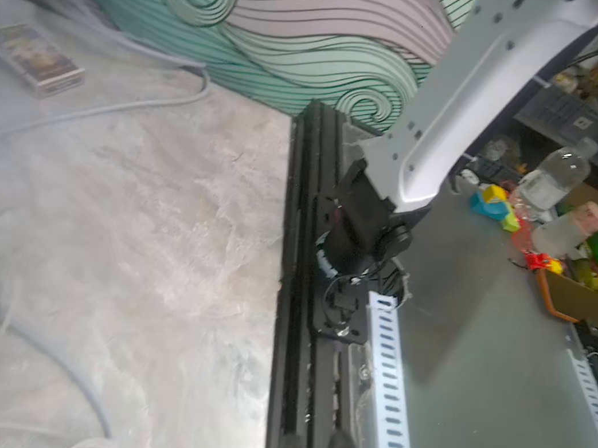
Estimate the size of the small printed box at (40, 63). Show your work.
Actual size ≈ 9.6 cm
Opposite edges: (3, 27), (66, 88)
Size in the image = sqrt((66 - 3)^2 + (88 - 27)^2) = 88 px
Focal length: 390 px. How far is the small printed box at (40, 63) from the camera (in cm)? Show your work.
Depth = focal length * actual size / size in the image = 390 * 9.6 / 88 = 42.5 cm
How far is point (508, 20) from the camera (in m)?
0.246
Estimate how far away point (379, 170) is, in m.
0.360
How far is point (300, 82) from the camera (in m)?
0.655
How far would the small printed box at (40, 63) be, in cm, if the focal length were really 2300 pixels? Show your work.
Depth = focal length * actual size / size in the image = 2300 * 9.6 / 88 = 250.9 cm
